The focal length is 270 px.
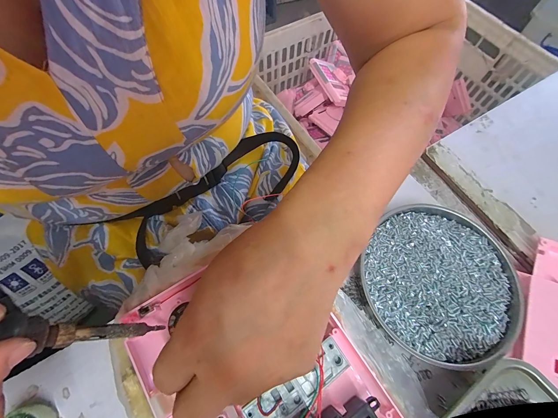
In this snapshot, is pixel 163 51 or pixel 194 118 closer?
pixel 163 51

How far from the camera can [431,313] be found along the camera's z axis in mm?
232

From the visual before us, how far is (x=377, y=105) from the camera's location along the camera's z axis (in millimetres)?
182

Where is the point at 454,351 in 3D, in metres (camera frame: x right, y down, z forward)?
(0.141, 0.115, 0.216)

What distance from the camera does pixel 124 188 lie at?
0.237 meters

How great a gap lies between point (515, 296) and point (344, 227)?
196mm

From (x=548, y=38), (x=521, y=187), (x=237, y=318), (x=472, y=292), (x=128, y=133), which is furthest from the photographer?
(x=548, y=38)

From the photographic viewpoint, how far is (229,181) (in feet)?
1.059

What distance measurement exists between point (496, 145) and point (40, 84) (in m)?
0.410

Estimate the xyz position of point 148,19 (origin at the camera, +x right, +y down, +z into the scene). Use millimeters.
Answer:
(-63, -92, 130)

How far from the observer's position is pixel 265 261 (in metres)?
0.137

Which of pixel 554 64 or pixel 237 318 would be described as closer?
pixel 237 318

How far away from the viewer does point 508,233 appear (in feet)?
0.876

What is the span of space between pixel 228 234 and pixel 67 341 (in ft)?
0.398

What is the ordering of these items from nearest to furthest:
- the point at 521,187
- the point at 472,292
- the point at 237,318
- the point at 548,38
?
1. the point at 237,318
2. the point at 472,292
3. the point at 521,187
4. the point at 548,38

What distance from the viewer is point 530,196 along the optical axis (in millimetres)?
288

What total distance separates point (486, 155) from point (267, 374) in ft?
1.097

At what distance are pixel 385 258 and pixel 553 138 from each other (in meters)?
0.273

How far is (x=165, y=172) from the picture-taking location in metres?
0.242

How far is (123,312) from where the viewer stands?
0.198 meters

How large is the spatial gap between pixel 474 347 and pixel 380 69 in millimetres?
232

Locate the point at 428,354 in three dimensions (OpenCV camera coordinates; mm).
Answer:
(117, 114, 211)

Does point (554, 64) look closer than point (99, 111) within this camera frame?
No
